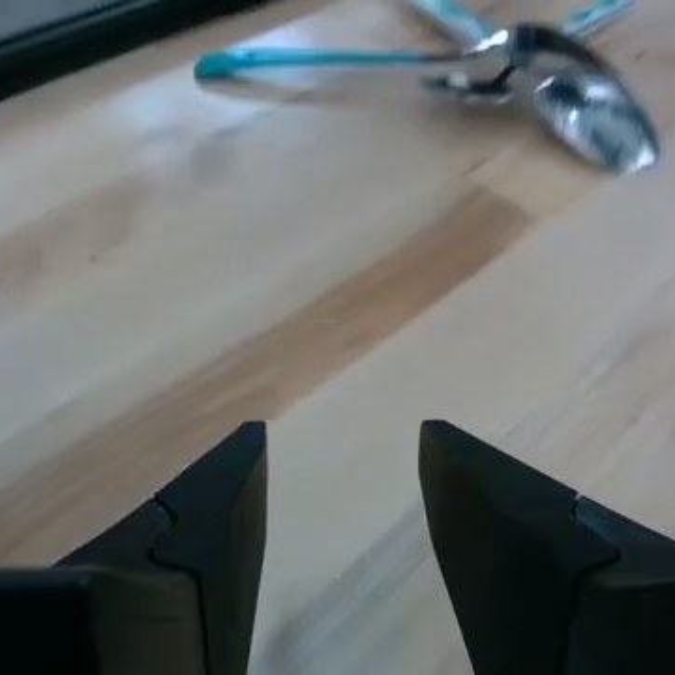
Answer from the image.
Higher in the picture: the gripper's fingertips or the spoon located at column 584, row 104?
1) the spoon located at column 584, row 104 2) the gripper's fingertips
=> 1
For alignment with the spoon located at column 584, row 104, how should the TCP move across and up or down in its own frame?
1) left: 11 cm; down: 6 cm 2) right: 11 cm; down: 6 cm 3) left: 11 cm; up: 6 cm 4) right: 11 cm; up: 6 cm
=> 4
